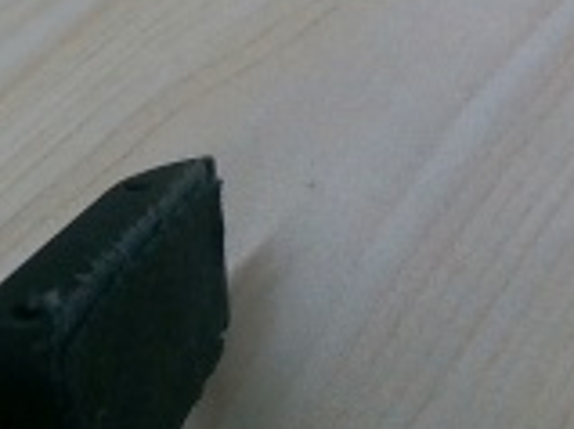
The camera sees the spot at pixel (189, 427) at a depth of 11 cm.
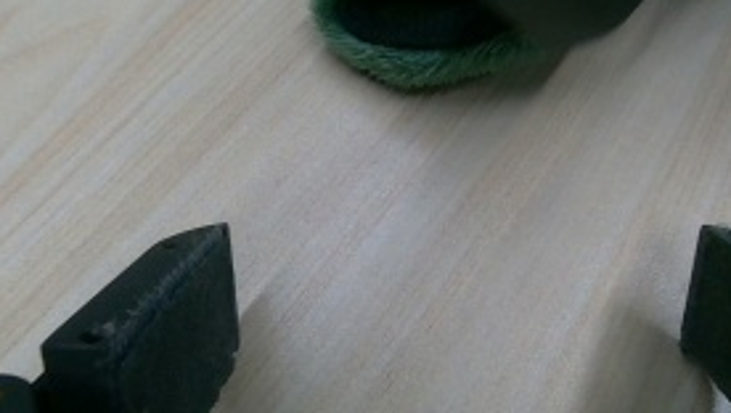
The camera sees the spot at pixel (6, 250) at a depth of 12 cm.
